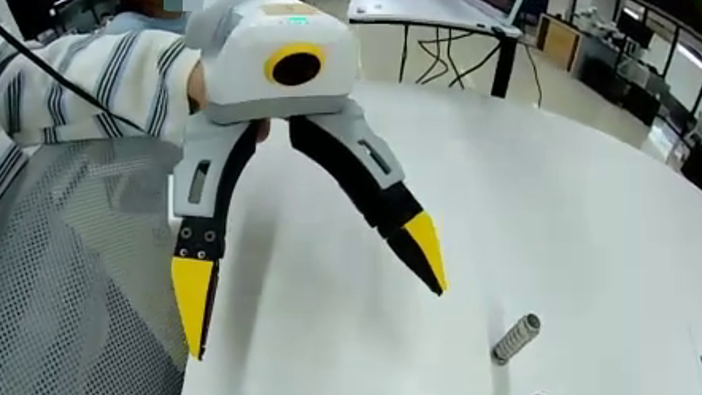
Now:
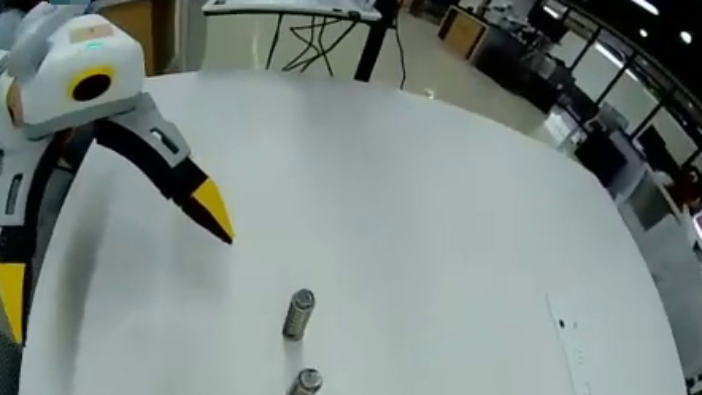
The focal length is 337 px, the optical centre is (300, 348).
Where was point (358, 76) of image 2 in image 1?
[494, 93]
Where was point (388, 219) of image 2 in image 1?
[564, 243]
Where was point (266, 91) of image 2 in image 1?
[421, 102]
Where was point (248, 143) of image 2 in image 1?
[421, 154]
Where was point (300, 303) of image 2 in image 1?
[525, 325]
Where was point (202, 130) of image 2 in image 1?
hidden
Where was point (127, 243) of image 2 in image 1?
[314, 246]
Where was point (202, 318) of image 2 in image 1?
[406, 332]
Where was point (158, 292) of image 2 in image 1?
[355, 301]
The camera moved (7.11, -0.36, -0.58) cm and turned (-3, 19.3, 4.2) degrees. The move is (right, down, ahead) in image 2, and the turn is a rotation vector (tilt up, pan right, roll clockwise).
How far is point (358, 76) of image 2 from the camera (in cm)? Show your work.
Same point in image 1: (494, 93)
Lens distortion: too large to triangulate
Estimated depth: about 56.4 cm
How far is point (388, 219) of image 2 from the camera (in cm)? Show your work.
Same point in image 1: (564, 243)
Lens distortion: too large to triangulate
Estimated depth: about 33.1 cm
